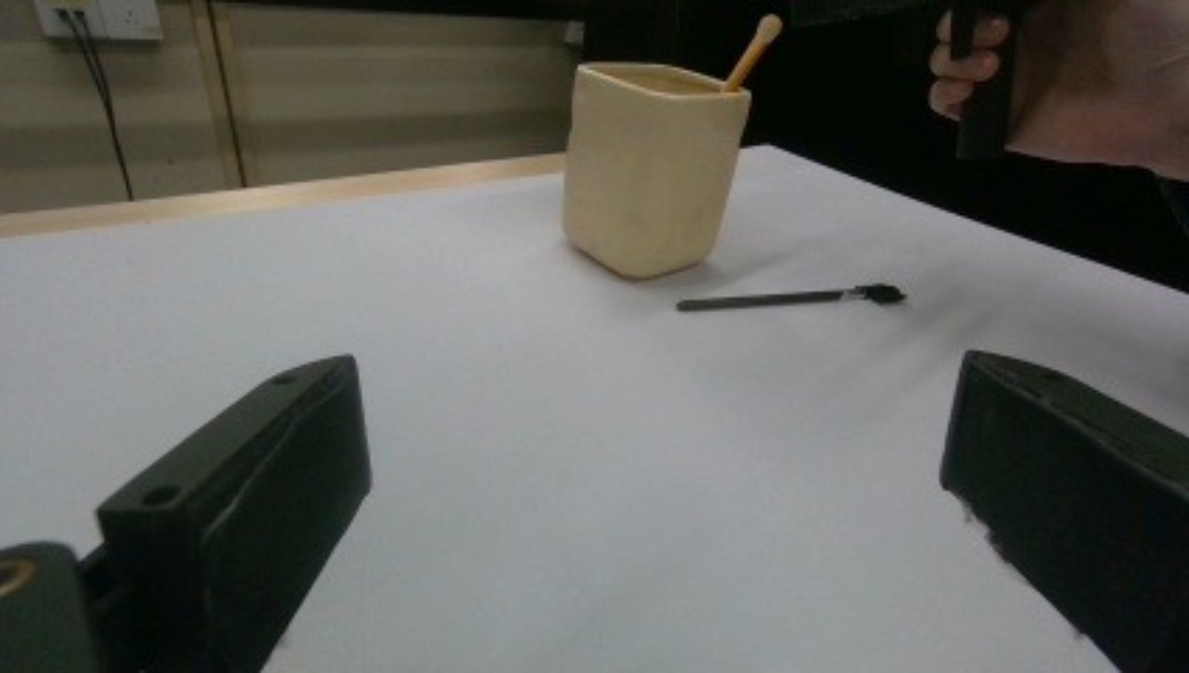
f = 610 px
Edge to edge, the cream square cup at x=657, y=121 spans 0.099 meters.
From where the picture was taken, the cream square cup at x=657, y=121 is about 0.316 meters away.
